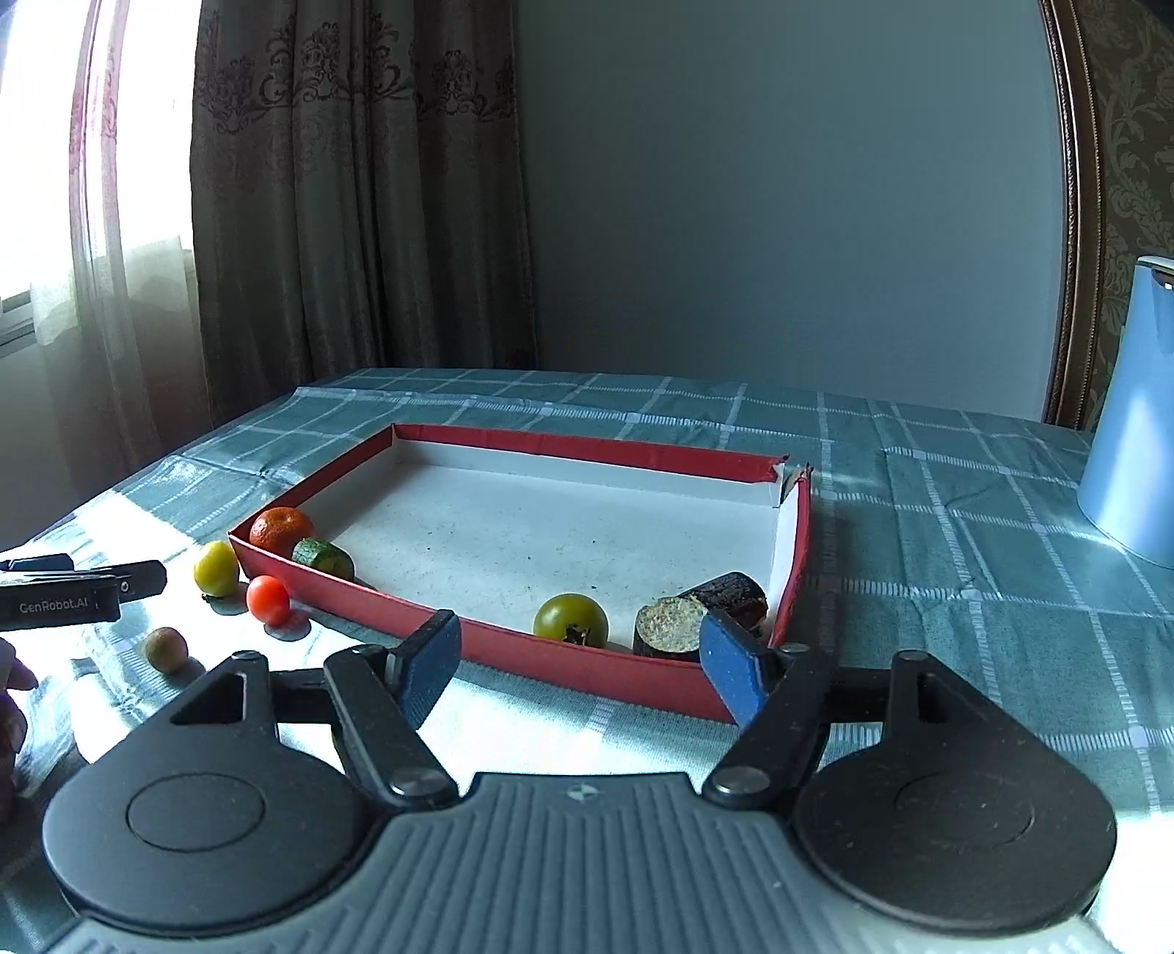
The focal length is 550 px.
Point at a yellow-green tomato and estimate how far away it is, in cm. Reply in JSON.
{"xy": [569, 617], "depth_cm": 22.8}
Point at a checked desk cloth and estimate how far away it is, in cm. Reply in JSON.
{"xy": [952, 538], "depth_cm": 30.6}
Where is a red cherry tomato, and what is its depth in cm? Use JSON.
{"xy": [266, 597], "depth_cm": 26.4}
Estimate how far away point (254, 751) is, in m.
0.056
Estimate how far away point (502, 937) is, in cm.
3.5
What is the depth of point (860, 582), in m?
0.279
